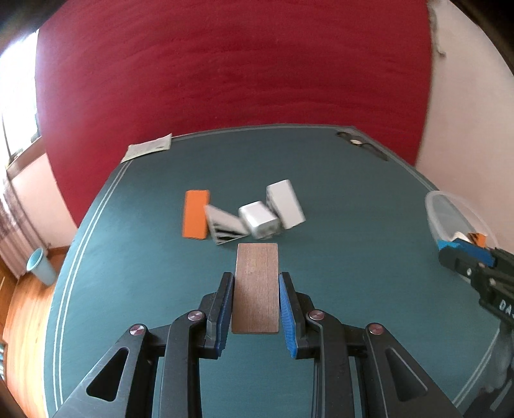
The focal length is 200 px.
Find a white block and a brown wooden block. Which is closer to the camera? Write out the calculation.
White block: pixel (281, 198), depth ~ 24.6 cm
Brown wooden block: pixel (256, 314), depth ~ 10.4 cm
Depths: 10.4 < 24.6
Answer: brown wooden block
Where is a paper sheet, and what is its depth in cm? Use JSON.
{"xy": [136, 150], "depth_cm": 45.7}
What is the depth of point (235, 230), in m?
0.224
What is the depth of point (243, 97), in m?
0.511
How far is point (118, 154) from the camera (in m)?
0.514
